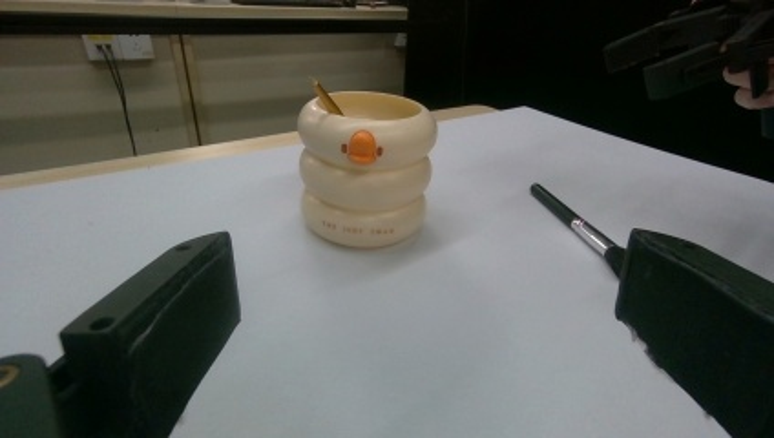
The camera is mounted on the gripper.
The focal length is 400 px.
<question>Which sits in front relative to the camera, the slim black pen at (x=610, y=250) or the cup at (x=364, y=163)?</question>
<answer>Between the slim black pen at (x=610, y=250) and the cup at (x=364, y=163), the lens is nearest to the cup.</answer>
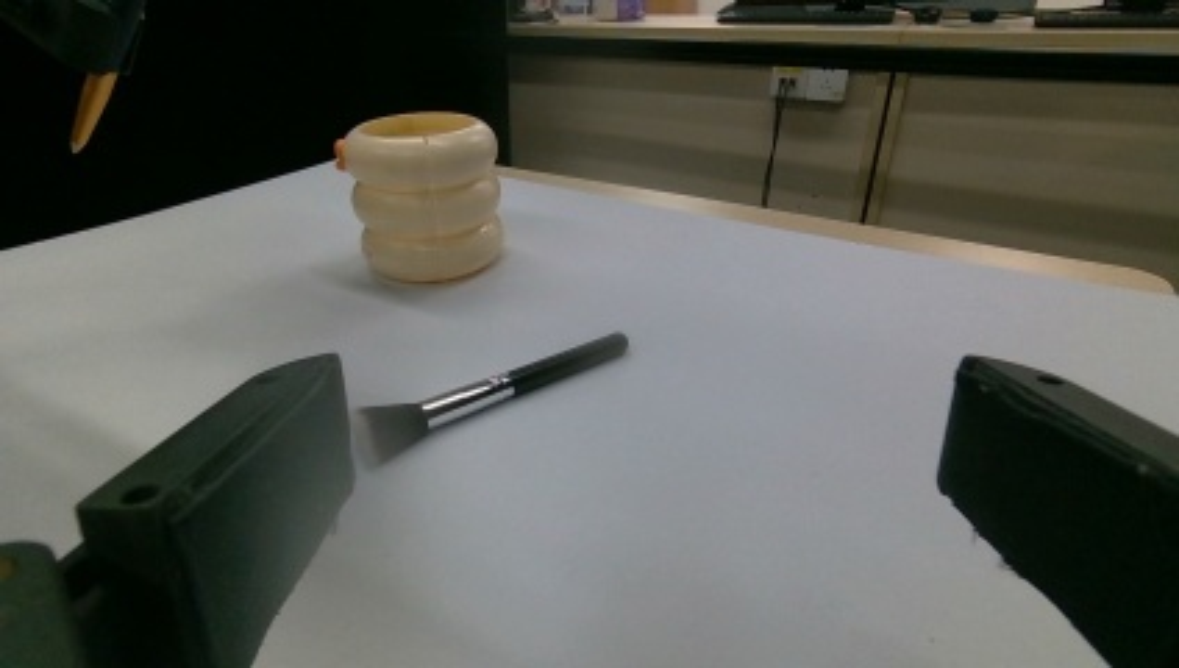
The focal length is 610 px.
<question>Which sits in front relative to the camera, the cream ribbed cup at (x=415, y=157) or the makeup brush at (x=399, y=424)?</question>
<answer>Between the cream ribbed cup at (x=415, y=157) and the makeup brush at (x=399, y=424), the lens is nearest to the makeup brush.</answer>
